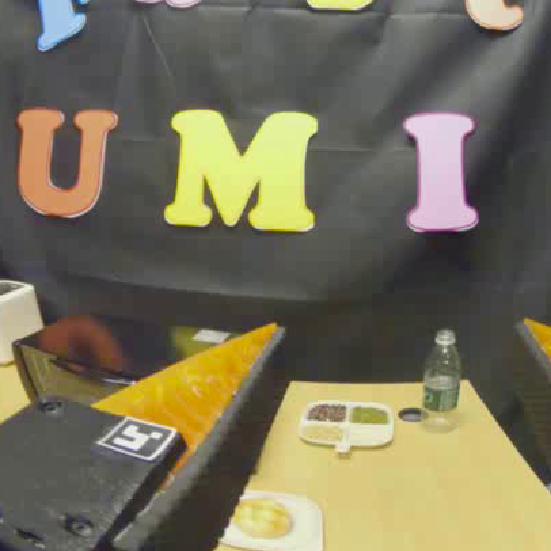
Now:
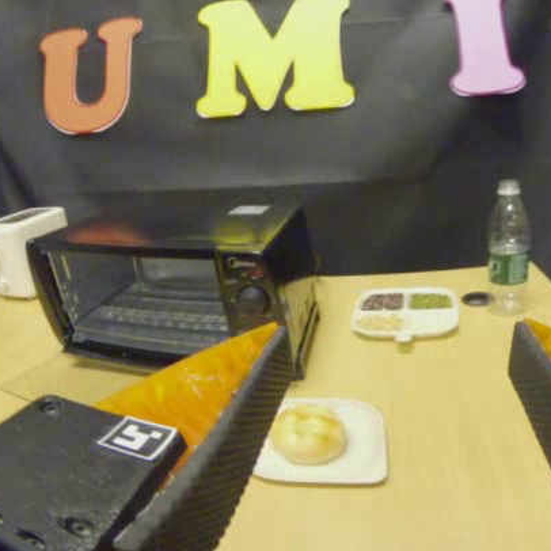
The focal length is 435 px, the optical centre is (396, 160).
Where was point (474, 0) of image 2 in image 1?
[437, 136]
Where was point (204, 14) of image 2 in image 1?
[177, 120]
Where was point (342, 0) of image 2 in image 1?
[311, 124]
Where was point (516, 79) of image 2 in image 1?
[469, 218]
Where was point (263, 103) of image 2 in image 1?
[228, 219]
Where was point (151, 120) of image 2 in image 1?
[120, 216]
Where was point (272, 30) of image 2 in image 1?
[241, 147]
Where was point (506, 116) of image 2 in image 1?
[458, 247]
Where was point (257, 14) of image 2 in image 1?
[228, 128]
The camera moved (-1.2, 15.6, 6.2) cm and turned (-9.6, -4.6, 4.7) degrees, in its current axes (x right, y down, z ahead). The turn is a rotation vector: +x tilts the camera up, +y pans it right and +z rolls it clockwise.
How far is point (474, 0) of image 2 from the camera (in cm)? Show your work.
Match in image 1: (437, 136)
Lens distortion: too large to triangulate
Estimated depth: about 91.4 cm
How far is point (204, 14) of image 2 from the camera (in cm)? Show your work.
Match in image 1: (177, 120)
Lens distortion: too large to triangulate
Estimated depth: about 88.1 cm
